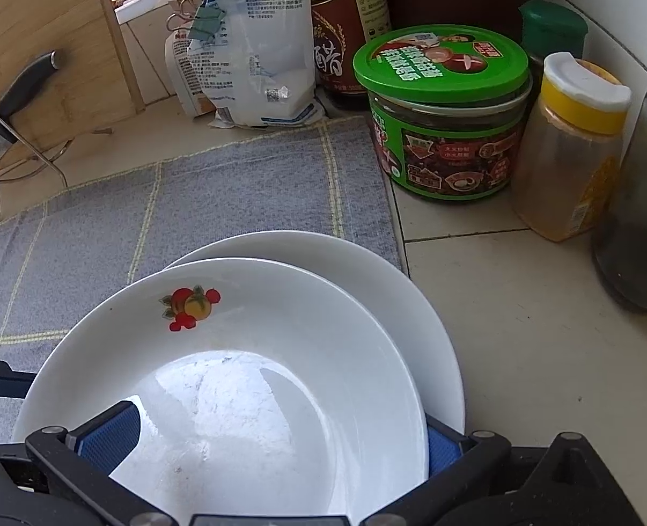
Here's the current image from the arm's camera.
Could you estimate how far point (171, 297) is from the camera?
Point (171, 297) sits about 17.4 cm away.
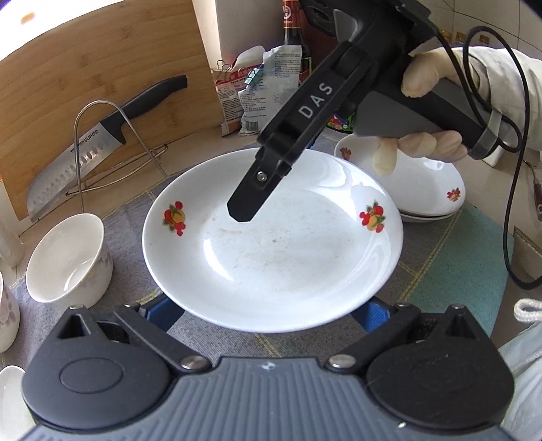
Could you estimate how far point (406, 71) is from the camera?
Point (406, 71) sits about 11.8 cm away.
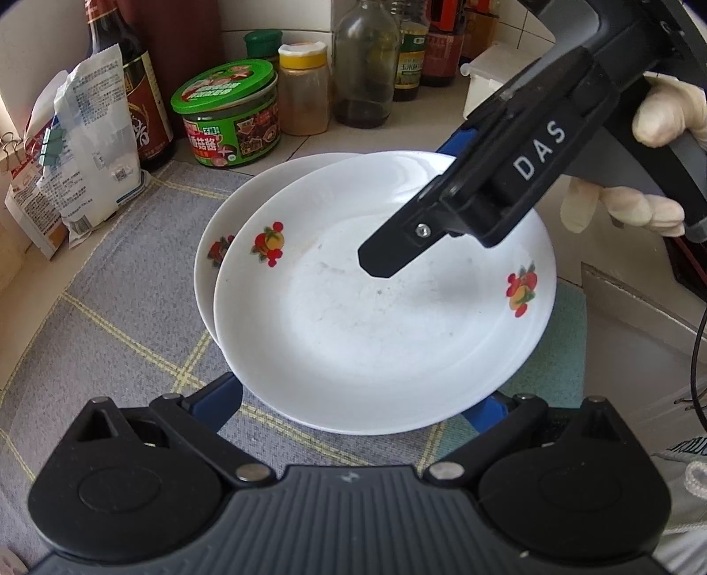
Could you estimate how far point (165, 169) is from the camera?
Point (165, 169) sits about 28.3 cm away.
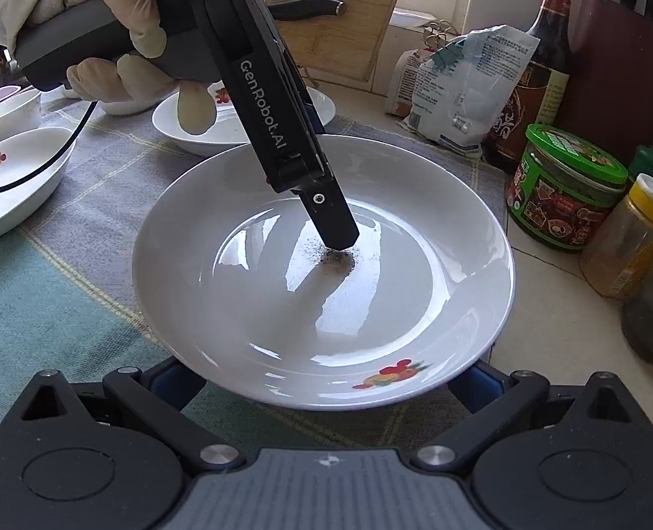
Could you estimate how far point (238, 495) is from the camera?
Point (238, 495) sits about 4.7 cm away.
